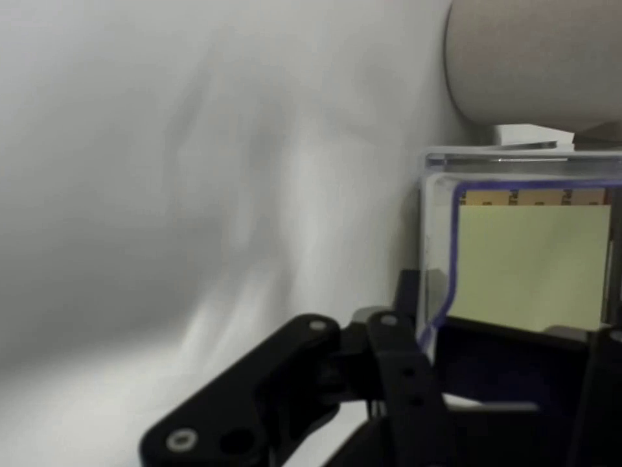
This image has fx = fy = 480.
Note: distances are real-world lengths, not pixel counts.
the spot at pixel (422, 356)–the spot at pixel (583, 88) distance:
16.5 centimetres
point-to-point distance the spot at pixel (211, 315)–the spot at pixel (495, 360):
8.8 centimetres
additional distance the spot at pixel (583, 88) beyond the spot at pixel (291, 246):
2.7 centimetres
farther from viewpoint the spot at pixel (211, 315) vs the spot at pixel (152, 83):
the spot at pixel (211, 315)
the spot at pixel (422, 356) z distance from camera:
10.4 centimetres
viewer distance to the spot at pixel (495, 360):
10.6 centimetres
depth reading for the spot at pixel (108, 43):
11.9 centimetres
